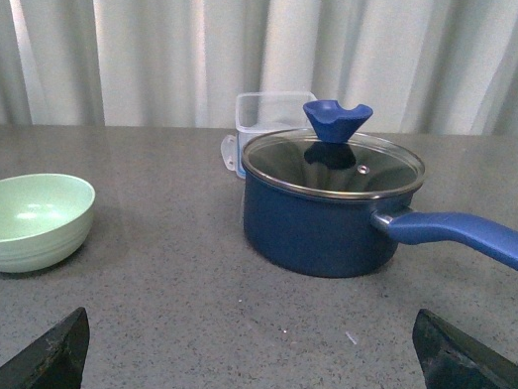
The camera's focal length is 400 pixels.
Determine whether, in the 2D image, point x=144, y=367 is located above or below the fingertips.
below

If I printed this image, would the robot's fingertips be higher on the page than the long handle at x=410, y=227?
no

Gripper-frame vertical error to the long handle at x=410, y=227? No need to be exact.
down: 8 cm

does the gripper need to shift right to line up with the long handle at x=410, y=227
yes

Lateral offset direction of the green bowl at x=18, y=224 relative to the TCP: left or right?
left

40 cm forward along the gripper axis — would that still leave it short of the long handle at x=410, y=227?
no

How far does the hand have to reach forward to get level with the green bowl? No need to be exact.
29 cm

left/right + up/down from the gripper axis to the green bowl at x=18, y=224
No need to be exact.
left: 22 cm; down: 14 cm

